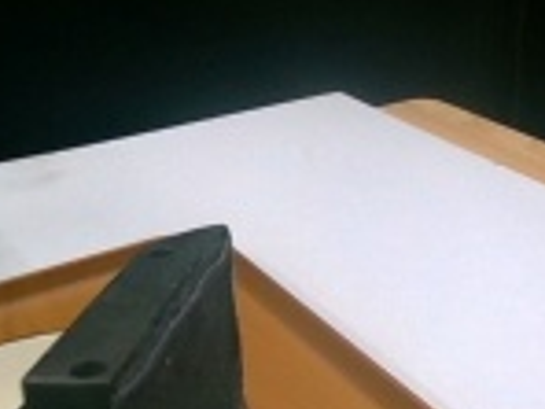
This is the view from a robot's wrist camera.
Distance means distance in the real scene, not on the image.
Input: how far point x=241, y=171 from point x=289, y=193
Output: 51mm
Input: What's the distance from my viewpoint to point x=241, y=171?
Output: 570mm
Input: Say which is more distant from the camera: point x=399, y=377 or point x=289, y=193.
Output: point x=289, y=193
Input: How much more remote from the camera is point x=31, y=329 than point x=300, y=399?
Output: 63mm
